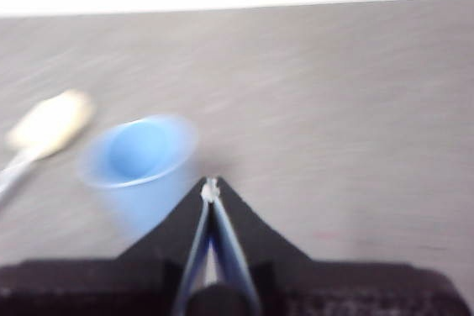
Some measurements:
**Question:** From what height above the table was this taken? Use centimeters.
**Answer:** The camera is at 32.2 cm.

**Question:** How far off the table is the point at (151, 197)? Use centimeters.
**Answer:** Its height is 7.1 cm.

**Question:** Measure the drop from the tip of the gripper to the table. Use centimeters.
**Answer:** I'd estimate 21.9 cm.

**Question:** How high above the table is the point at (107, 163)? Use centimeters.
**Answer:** Its height is 8.8 cm.

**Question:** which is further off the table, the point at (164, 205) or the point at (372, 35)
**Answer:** It's the point at (164, 205).

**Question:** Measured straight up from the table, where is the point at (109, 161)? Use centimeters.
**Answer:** Its height is 8.6 cm.

